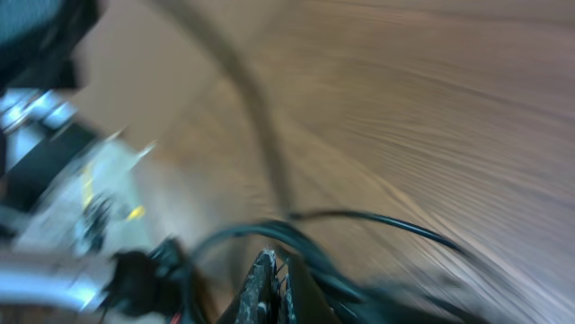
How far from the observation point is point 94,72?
78.2cm

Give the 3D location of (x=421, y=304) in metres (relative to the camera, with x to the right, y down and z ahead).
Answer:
(0.169, 0.177, 0.356)

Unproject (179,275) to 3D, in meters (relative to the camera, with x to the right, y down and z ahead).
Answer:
(-0.192, 0.209, 0.525)

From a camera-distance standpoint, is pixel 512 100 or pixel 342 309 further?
pixel 512 100

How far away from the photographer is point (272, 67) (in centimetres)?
83.0

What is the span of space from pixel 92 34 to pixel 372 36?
705 millimetres

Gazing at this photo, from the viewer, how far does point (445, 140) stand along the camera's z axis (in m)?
0.457

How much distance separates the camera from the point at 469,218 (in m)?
0.382

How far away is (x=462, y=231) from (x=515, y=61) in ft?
1.012

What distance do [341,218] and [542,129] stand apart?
305mm

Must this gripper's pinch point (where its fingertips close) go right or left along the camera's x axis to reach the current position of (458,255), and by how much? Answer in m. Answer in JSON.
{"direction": "right", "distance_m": 0.220}

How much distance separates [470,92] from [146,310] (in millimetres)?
628

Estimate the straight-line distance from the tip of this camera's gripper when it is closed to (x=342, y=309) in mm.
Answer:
324

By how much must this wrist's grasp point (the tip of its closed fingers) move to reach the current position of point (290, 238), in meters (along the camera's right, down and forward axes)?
(0.010, 0.096, 0.391)

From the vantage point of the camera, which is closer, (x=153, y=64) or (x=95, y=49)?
(x=95, y=49)

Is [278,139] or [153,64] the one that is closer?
[278,139]

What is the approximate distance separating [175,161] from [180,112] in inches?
8.58

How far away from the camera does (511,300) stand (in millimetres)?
319

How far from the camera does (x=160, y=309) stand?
473 mm

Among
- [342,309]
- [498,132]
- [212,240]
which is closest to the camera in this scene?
[342,309]

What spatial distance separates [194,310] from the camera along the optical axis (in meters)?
0.484

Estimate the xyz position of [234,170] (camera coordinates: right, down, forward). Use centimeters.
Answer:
(-11.6, 2.3, 66.7)

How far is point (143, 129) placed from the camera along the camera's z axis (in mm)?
917

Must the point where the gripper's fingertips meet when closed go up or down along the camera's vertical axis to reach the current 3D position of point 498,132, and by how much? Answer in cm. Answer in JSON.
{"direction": "up", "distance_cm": 7.6}

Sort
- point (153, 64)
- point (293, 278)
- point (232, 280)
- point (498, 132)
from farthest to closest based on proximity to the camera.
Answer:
point (153, 64), point (232, 280), point (498, 132), point (293, 278)

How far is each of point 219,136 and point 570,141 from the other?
673 mm

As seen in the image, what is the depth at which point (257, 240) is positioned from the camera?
52.3cm
